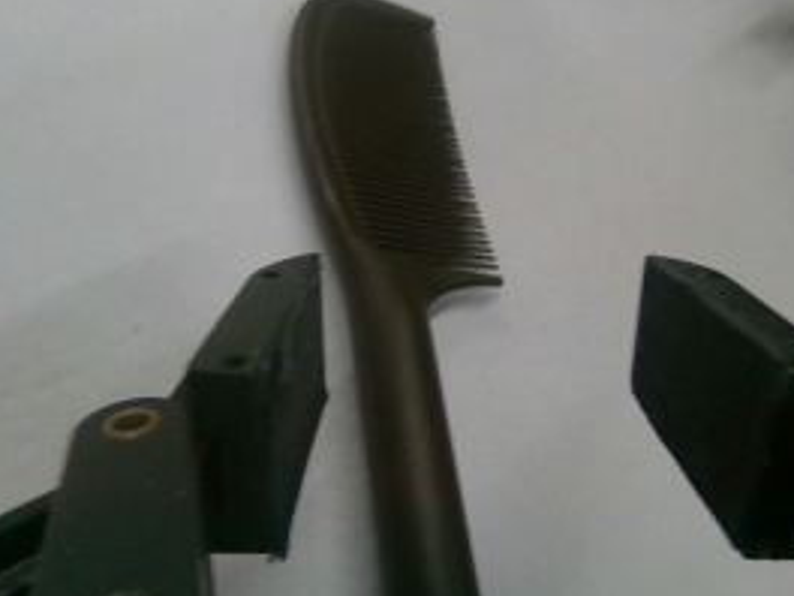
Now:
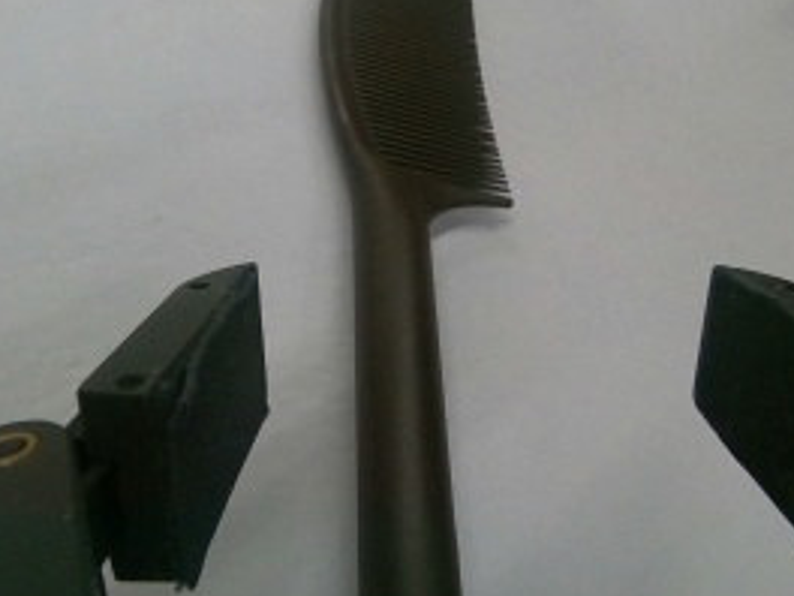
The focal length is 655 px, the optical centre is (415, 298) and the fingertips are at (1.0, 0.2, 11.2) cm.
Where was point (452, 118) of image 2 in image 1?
[434, 190]
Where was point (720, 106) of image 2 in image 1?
[670, 150]
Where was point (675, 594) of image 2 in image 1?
out of view
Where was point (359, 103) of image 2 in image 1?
[343, 180]
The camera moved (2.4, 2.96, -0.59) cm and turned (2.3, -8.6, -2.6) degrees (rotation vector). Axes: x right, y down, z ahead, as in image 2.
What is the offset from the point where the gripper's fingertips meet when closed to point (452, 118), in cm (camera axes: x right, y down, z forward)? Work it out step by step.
Match in image 1: (434, 190)
Lens distortion: small
Without the rotation = (434, 190) rotated by (-2.3, 8.6, 2.6) degrees = (538, 219)
Parallax in y = 219 − 118 = 101 px
Pixels from centre = 219 − 298 = -79 px
Depth = (focal length × move down − pixels from centre × move ahead) / parallax = (655 × 2.96 − (-79) × (-0.59)) / 101 = (1938.8 − 46.61) / 101 = 1892.19 / 101 = 18.7 cm
Right of the camera = (x − centre x) × depth / focal length = (452 − 415) × 18.7 / 655 = 1.1 cm
Down from the camera = (y − centre y) × depth / focal length = (118 − 298) × 18.7 / 655 = -5.1 cm
Offset = (right, down, depth) − fingertips = (1.1, -5.1, 18.7) − (1.0, 0.2, 11.2) = (0.1, -5.3, 7.5) cm
Between the fingers? no
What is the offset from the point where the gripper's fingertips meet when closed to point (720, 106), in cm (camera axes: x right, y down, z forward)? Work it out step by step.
Match in image 1: (670, 150)
Lens distortion: small
Without the rotation = (670, 150) rotated by (-2.3, 8.6, 2.6) degrees = (795, 182)
Parallax in y = 182 − 106 = 76 px
Pixels from centre = 182 − 298 = -116 px
Depth = (focal length × move down − pixels from centre × move ahead) / parallax = (655 × 2.96 − (-116) × (-0.59)) / 76 = (1938.8 − 68.44) / 76 = 1870.36 / 76 = 24.6 cm
Right of the camera = (x − centre x) × depth / focal length = (720 − 415) × 24.6 / 655 = 11.5 cm
Down from the camera = (y − centre y) × depth / focal length = (106 − 298) × 24.6 / 655 = -7.2 cm
Offset = (right, down, depth) − fingertips = (11.5, -7.2, 24.6) − (1.0, 0.2, 11.2) = (10.5, -7.4, 13.4) cm
Between the fingers? no
